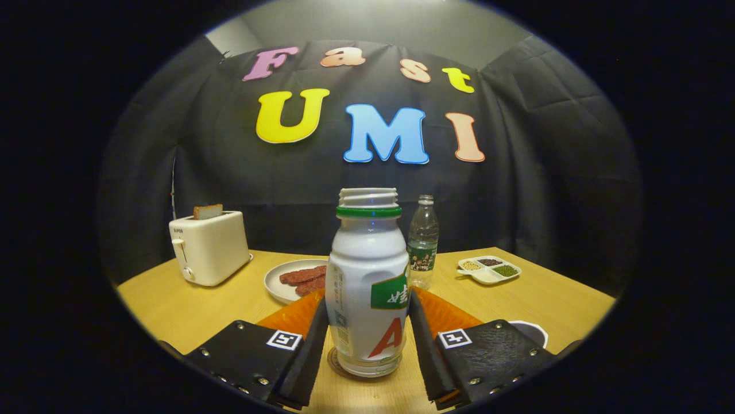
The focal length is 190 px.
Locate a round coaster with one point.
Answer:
(335, 365)

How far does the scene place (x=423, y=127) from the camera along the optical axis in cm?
70.5

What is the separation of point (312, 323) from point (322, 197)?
24.00 inches

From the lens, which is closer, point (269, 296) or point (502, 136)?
point (269, 296)

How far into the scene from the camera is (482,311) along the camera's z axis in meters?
0.251

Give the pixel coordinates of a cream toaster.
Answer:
(209, 246)

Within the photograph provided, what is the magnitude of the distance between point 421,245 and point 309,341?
30.5cm

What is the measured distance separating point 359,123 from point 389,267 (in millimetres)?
723

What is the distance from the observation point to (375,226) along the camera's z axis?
0.100 m

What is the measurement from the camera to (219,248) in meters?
0.283

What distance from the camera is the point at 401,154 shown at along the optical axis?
697 millimetres

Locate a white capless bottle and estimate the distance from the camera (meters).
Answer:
(367, 276), 0.093 meters

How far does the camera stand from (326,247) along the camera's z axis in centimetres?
67.1

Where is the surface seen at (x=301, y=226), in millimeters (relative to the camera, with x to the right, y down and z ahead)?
(-262, 52, 651)

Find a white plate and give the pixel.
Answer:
(275, 282)

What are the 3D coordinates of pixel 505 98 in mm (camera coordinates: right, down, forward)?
(757, -765, 672)

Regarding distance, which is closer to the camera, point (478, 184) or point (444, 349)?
point (444, 349)

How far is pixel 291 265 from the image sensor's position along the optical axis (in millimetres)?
384

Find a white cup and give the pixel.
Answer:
(531,330)

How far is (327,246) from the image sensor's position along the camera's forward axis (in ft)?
2.202

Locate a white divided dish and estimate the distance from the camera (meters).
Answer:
[488,270], 0.406 meters

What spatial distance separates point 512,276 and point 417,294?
40.8cm
